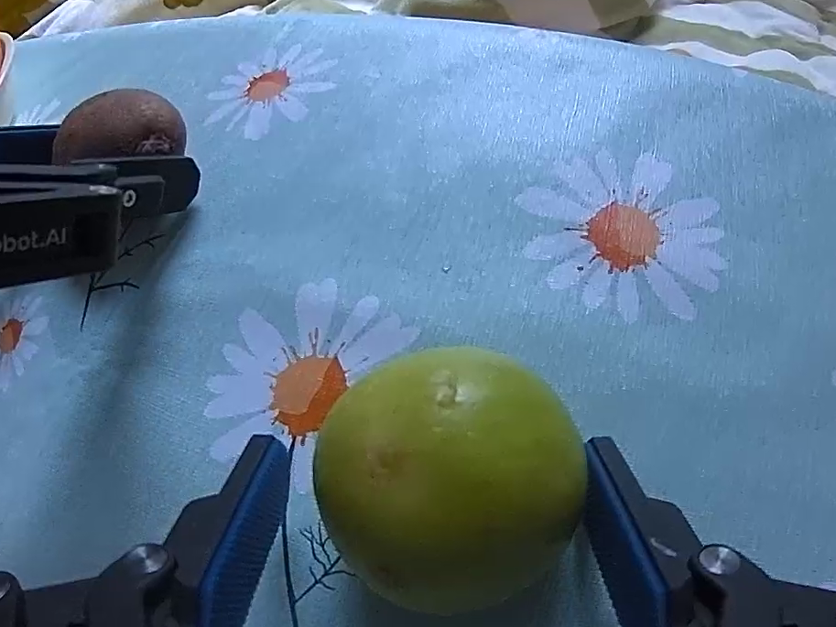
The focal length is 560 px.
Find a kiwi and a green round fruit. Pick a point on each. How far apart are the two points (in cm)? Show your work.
Kiwi: at (123, 122), depth ≈ 16.0 cm
Green round fruit: at (449, 465), depth ≈ 8.3 cm
Gap across the image ≈ 13.5 cm
Depth gap = 16.0 - 8.3 = 7.7 cm
Distance = sqrt(gap across the image^2 + depth gap^2) = sqrt(13.5^2 + 7.7^2) = 15.5 cm
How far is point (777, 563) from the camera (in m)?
0.106
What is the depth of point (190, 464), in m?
0.139
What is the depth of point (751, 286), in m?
0.140
